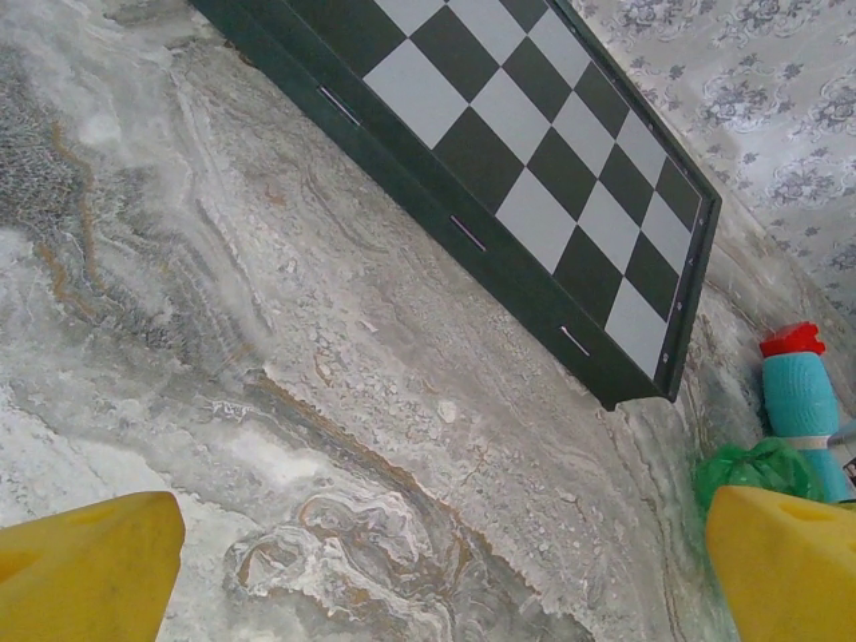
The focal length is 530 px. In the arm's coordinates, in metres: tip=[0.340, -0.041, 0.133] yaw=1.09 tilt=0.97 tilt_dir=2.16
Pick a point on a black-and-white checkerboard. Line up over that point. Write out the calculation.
Black-and-white checkerboard: pixel (488, 79)
Going straight down, the gripper lands at: (250, 519)
Offset right in the picture ≈ 0.076 m
Offset up in the picture ≈ 0.203 m
Picture right, in the arm's axes = (cos(yaw), sin(yaw)) = (cos(1.09), sin(1.09)) = (0.462, 0.887)
Picture up, in the arm's axes = (-sin(yaw), cos(yaw)) = (-0.887, 0.462)
Move = offset right · picture right + offset up · picture up = 0.076 · (0.462, 0.887) + 0.203 · (-0.887, 0.462) = (-0.145, 0.161) m
Goal = tip + move = (0.340, -0.041) + (-0.145, 0.161) = (0.195, 0.120) m
Distance to move = √((-0.145)² + 0.161²) = 0.217 m
Lined up already (within 0.02 m)? 0.217 ≥ 0.02, so no
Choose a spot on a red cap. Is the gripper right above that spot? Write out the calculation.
Red cap: pixel (797, 337)
Going straight down, the gripper lands at: (250, 519)
Offset right in the picture ≈ 0.418 m
Offset up in the picture ≈ 0.140 m
Picture right, in the arm's axes = (cos(yaw), sin(yaw)) = (cos(1.09), sin(1.09)) = (0.462, 0.887)
Picture up, in the arm's axes = (-sin(yaw), cos(yaw)) = (-0.887, 0.462)
Move = offset right · picture right + offset up · picture up = 0.418 · (0.462, 0.887) + 0.140 · (-0.887, 0.462) = (0.069, 0.435) m
Goal = tip + move = (0.340, -0.041) + (0.069, 0.435) = (0.409, 0.394) m
Distance to move = √(0.069² + 0.435²) = 0.440 m
Lined up (within 0.02 m)? 0.440 ≥ 0.02, so no
